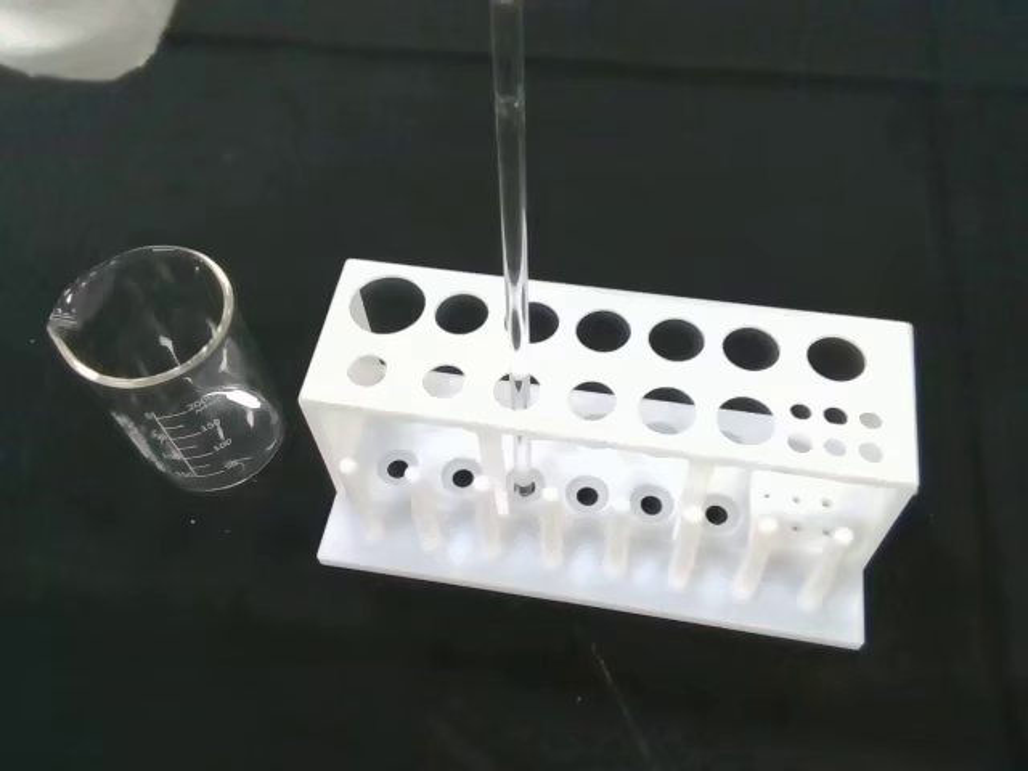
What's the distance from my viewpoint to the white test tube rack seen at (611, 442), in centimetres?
35.6

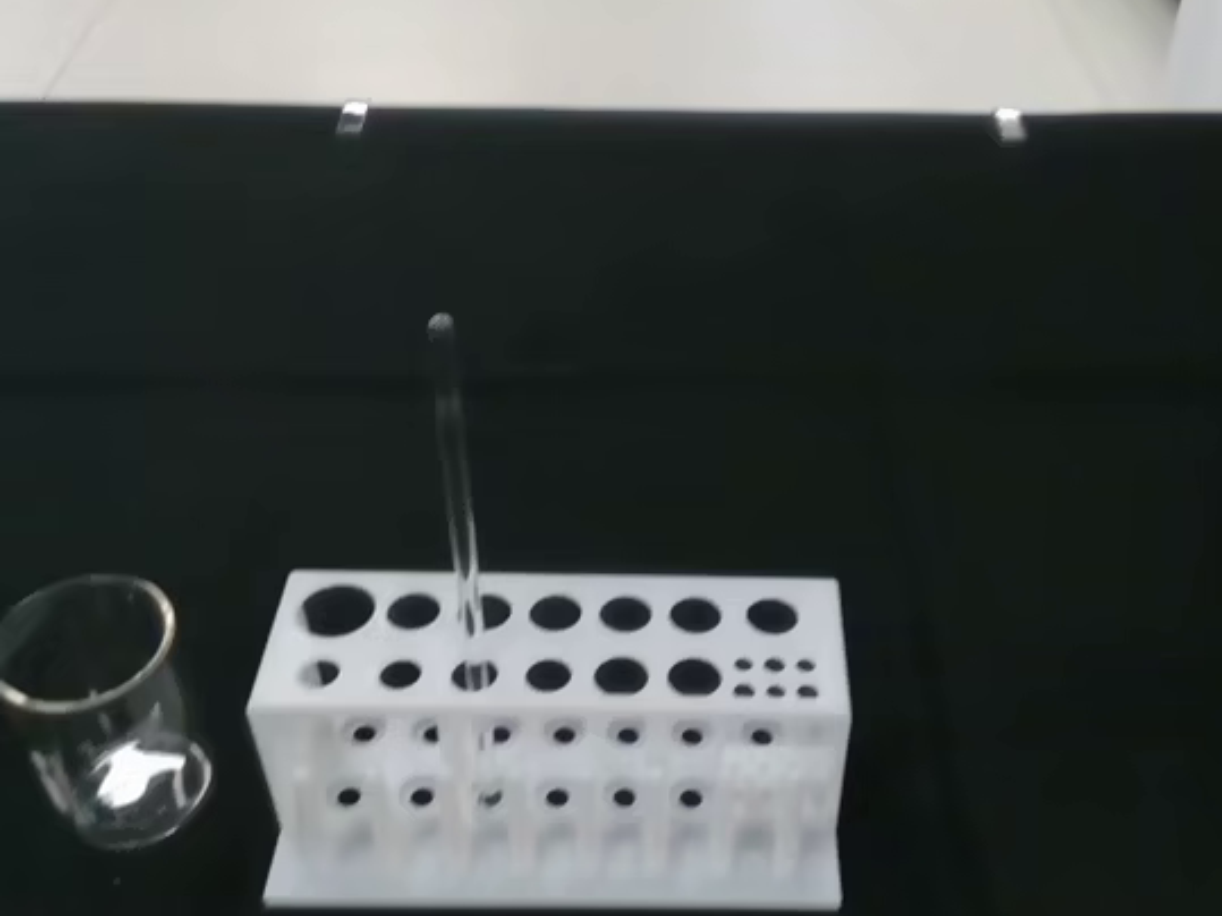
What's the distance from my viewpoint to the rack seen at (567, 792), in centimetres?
59.2

